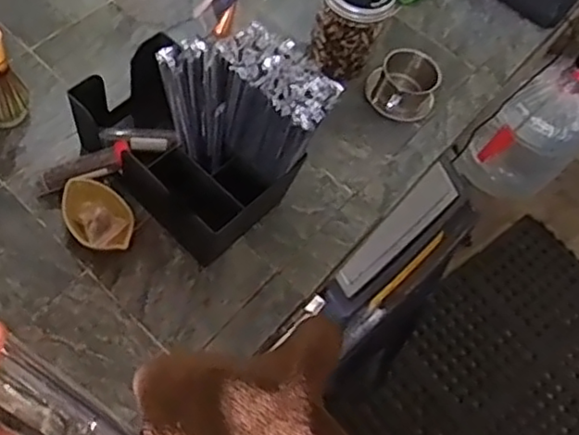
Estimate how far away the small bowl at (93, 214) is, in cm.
69.8
